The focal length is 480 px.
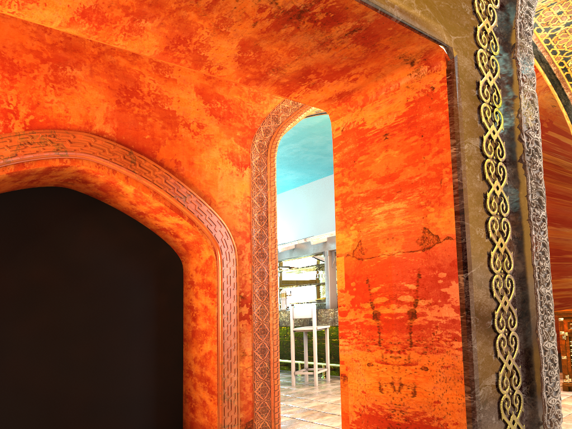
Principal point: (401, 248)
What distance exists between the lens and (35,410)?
434 centimetres

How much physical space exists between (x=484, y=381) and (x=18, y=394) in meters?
4.26

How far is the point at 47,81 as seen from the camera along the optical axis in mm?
3991

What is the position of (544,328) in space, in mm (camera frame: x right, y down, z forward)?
(892, 488, 2916)

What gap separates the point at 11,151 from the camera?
375 centimetres

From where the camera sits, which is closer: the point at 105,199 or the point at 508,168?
the point at 508,168

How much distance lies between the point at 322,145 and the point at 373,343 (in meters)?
7.02

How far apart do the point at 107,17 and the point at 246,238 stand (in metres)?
3.10

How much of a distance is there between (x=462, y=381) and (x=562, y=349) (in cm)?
418

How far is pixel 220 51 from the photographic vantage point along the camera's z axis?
2566 mm

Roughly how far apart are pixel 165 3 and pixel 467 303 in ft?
6.74

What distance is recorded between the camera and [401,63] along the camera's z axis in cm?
282

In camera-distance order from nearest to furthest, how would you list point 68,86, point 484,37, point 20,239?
point 484,37, point 68,86, point 20,239

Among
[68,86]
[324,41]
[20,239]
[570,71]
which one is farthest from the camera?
[570,71]

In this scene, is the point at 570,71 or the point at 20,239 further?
the point at 570,71

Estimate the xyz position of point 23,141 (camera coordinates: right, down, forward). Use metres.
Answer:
(-3.03, -0.86, 3.81)

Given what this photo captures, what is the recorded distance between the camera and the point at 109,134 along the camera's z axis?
4284 mm

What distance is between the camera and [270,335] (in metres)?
5.18

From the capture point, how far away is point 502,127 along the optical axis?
297 centimetres

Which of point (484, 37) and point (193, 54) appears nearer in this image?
point (193, 54)

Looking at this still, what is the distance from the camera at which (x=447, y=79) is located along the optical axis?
8.90ft

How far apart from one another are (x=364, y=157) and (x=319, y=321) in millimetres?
6147

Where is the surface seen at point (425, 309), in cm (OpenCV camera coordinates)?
(15, 35, 275)
